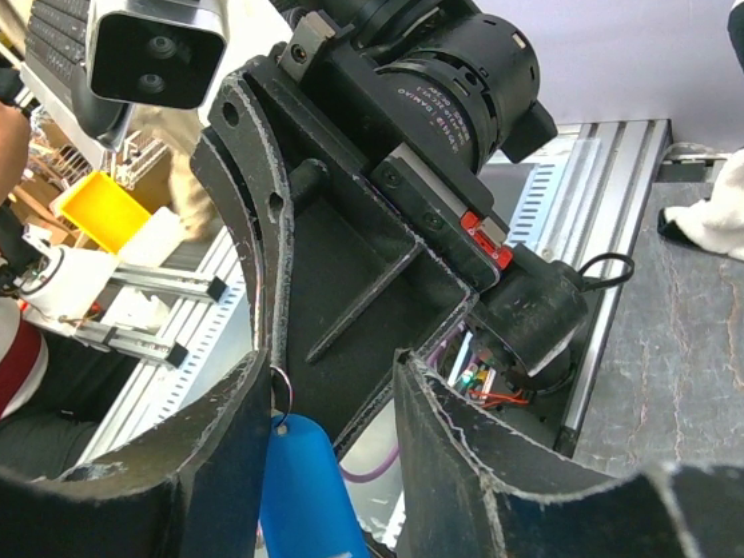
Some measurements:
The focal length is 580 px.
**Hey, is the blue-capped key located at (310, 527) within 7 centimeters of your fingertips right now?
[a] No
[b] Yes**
[b] Yes

